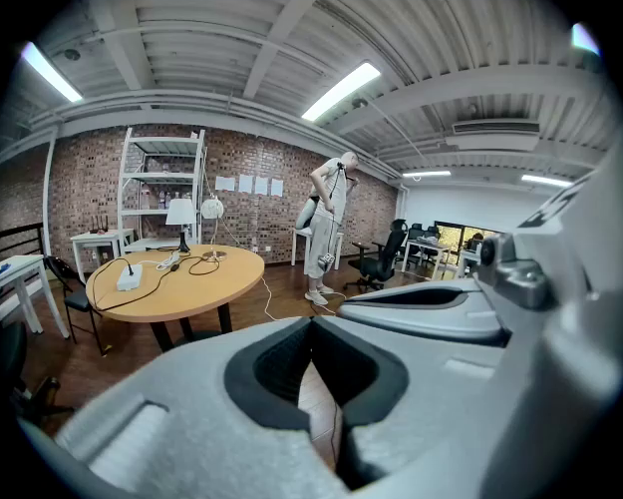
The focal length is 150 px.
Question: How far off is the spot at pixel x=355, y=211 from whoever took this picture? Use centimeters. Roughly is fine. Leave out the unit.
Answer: 382

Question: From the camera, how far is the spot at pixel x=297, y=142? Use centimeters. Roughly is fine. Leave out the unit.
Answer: 256

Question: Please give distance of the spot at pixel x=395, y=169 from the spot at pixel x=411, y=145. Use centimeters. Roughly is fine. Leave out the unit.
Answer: 198

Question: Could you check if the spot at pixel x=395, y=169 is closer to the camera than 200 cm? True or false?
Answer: False.

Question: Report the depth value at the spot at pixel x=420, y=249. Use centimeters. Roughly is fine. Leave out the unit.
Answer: 349

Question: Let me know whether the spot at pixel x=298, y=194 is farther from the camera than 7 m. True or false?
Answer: False.

